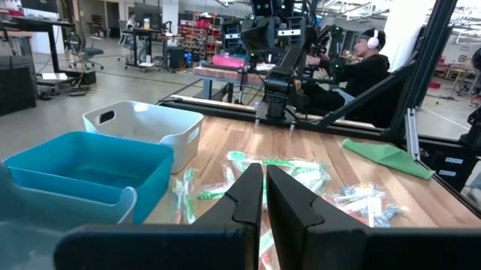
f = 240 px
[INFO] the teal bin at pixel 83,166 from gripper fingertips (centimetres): 43.6
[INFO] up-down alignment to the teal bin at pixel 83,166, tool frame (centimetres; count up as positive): -14.0
